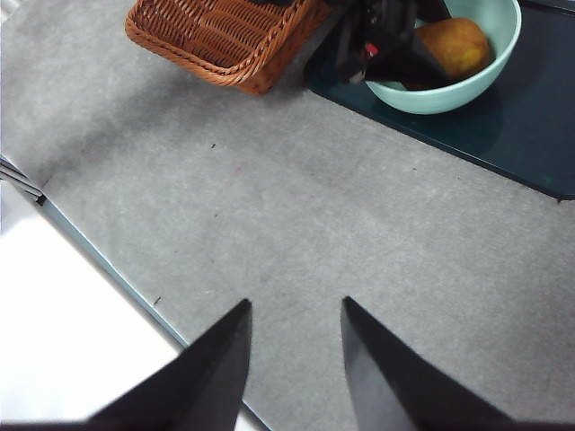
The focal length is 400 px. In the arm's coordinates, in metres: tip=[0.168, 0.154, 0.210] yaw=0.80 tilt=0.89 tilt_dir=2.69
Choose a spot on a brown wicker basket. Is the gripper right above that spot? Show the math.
Brown wicker basket: pixel (234, 42)
Spot straight below the gripper: (389, 371)
Offset right in the image ≈ -0.129 m
Offset up in the image ≈ 0.334 m
Image right, in the arm's axes = (cos(yaw), sin(yaw)) = (cos(0.80), sin(0.80)) = (0.697, 0.717)
Image up, in the arm's axes = (-sin(yaw), cos(yaw)) = (-0.717, 0.697)
Move = offset right × image right + offset up × image up = -0.129 × (0.697, 0.717) + 0.334 × (-0.717, 0.697) = (-0.329, 0.140) m
Target = tip + move = (0.168, 0.154) + (-0.329, 0.140) = (-0.161, 0.294) m
Length of the move = √((-0.329)² + 0.140²) = 0.358 m
Lined up (within 0.02 m)? 0.358 ≥ 0.02, so no
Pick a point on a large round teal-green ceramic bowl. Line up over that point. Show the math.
Large round teal-green ceramic bowl: pixel (498, 17)
Spot straight below the gripper: (389, 371)
Offset right in the image ≈ 0.112 m
Offset up in the image ≈ 0.244 m
Image right, in the arm's axes = (cos(yaw), sin(yaw)) = (cos(0.80), sin(0.80)) = (0.697, 0.717)
Image up, in the arm's axes = (-sin(yaw), cos(yaw)) = (-0.717, 0.697)
Move = offset right × image right + offset up × image up = 0.112 × (0.697, 0.717) + 0.244 × (-0.717, 0.697) = (-0.097, 0.250) m
Target = tip + move = (0.168, 0.154) + (-0.097, 0.250) = (0.071, 0.404) m
Length of the move = √((-0.097)² + 0.250²) = 0.268 m
Lined up before moving (within 0.02 m)? 0.268 ≥ 0.02, so no
